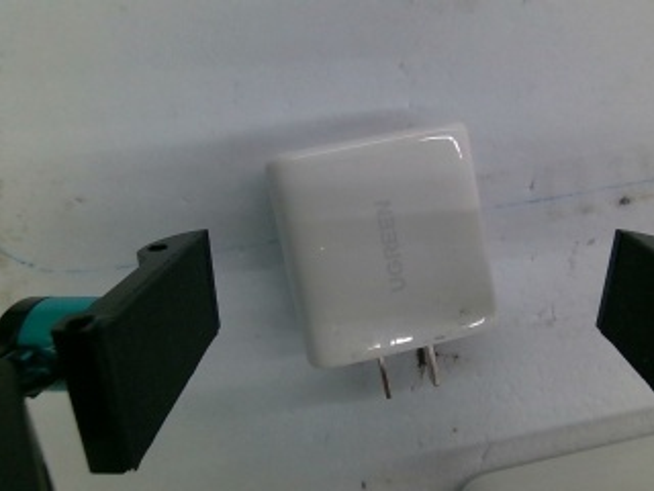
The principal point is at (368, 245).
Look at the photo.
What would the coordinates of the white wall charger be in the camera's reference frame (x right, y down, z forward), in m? (0.003, 0.000, 0.097)
